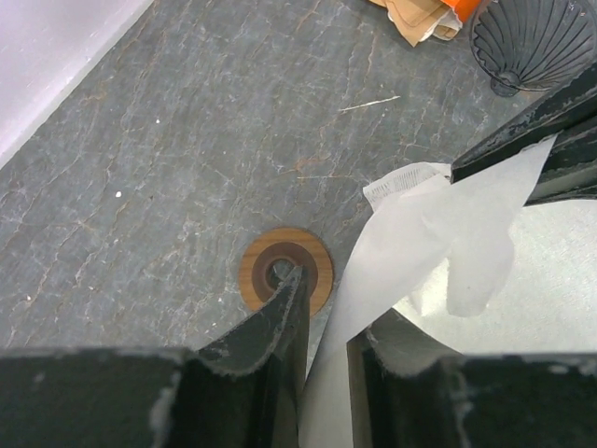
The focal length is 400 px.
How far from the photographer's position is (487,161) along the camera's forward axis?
0.092 m

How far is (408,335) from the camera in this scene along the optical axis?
0.083 metres

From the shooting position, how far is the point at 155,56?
51.5cm

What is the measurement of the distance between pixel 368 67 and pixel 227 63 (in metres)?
0.170

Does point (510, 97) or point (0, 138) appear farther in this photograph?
point (0, 138)

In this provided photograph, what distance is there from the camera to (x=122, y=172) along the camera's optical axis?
0.495 metres

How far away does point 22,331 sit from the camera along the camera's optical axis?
1.591 ft

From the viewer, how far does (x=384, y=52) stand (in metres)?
0.452

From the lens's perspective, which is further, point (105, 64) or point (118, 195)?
point (105, 64)

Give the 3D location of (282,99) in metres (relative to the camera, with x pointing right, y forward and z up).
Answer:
(-0.018, 0.468, 0.143)

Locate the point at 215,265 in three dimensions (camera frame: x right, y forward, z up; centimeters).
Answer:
(-8.9, 44.9, -4.5)

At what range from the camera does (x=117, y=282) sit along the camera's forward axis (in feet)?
1.545

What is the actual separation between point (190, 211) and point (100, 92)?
20.2 cm

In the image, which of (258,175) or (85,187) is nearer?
(258,175)

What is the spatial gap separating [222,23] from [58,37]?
0.196 m

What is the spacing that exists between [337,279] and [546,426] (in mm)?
393

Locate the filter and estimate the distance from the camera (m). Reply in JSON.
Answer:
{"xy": [414, 247], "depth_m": 0.105}

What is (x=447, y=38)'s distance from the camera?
43.1 centimetres
